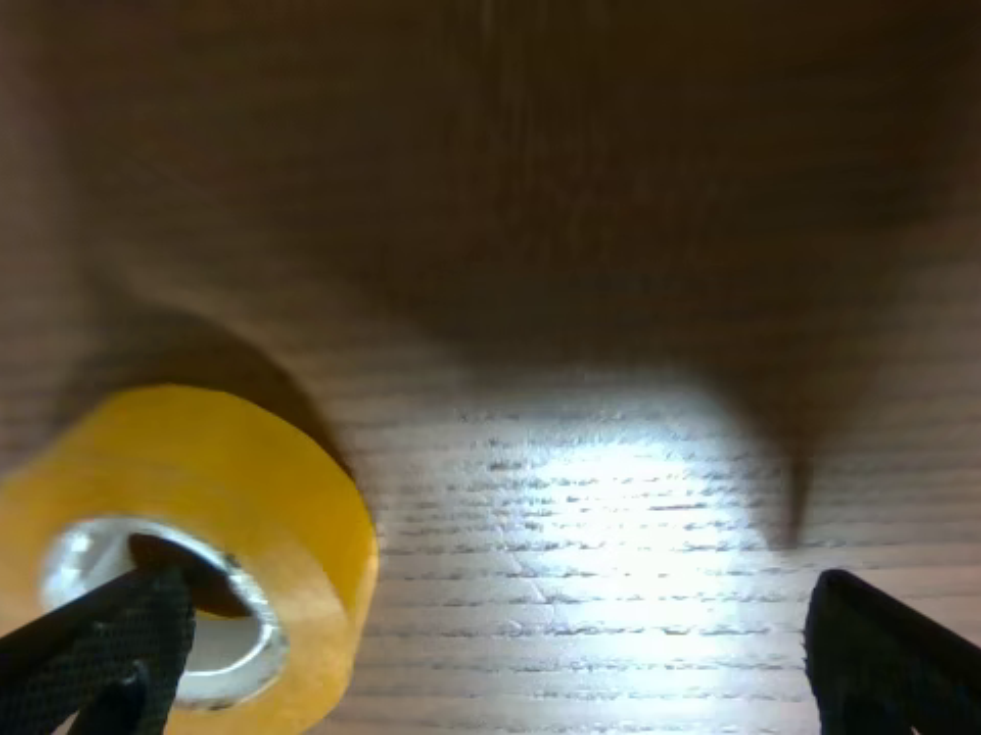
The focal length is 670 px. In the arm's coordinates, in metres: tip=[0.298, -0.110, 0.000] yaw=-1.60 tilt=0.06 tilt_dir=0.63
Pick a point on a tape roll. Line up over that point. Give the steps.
Tape roll: pixel (180, 468)
Spot straight below the gripper: (489, 548)
Error right in the image ≈ -0.038 m
Error up in the image ≈ 0.024 m
Image right, in the arm's axes = (cos(yaw), sin(yaw)) = (cos(-1.60), sin(-1.60)) = (-0.029, -1.000)
Image up, in the arm's axes = (-sin(yaw), cos(yaw)) = (1.000, -0.029)
Move = error right · image right + error up · image up = -0.038 · (-0.029, -1.000) + 0.024 · (1.000, -0.029) = (0.025, 0.037) m
New position = tip + move = (0.298, -0.110) + (0.025, 0.037) = (0.323, -0.073) m
Distance to move = √(0.025² + 0.037²) = 0.045 m
Lined up before the move (within 0.02 m)? 0.045 ≥ 0.02, so no
